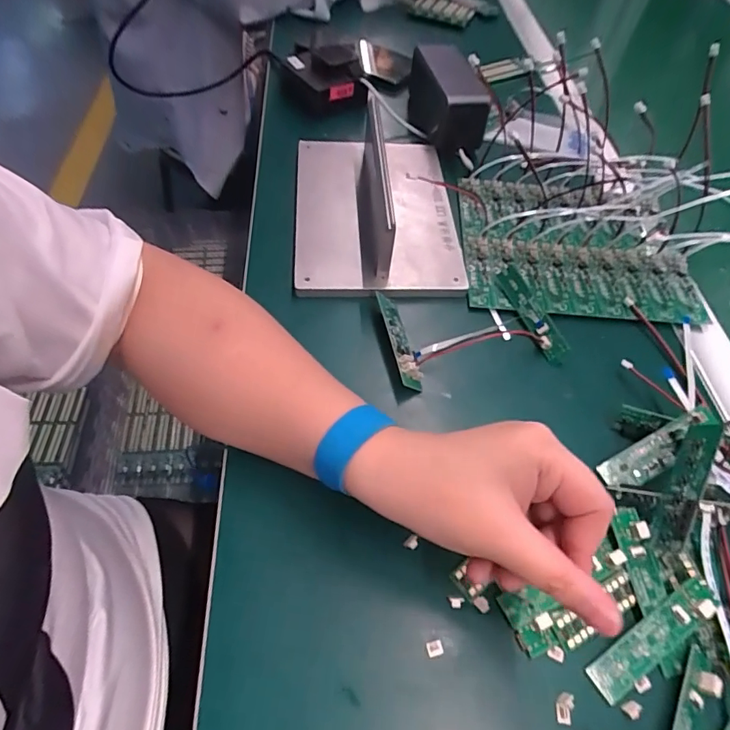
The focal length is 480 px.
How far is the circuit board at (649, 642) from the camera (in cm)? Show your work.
Edge pixels: (597, 689), (708, 591)
Actual size: about 7.8 cm
Size in pixels = sqrt((708 - 597)^2 + (689 - 591)^2) = 148 px
Distance = focal length * actual size / size in pixels = 480 * 7.8 / 148 = 25.3 cm
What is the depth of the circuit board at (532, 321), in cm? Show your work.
Edge pixels: (502, 269), (563, 363)
Actual size: about 8.7 cm
Size in pixels = sqrt((563 - 502)^2 + (363 - 269)^2) = 112 px
Distance = focal length * actual size / size in pixels = 480 * 8.7 / 112 = 37.3 cm
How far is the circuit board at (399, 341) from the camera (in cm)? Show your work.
Edge pixels: (386, 296), (415, 391)
Actual size: about 7.2 cm
Size in pixels = sqrt((415 - 386)^2 + (391 - 296)^2) = 99 px
Distance = focal length * actual size / size in pixels = 480 * 7.2 / 99 = 34.9 cm
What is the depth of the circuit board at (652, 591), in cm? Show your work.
Edge pixels: (622, 506), (679, 673)
Actual size: about 9.7 cm
Size in pixels = sqrt((679 - 622)^2 + (673 - 506)^2) = 176 px
Distance = focal length * actual size / size in pixels = 480 * 9.7 / 176 = 26.5 cm
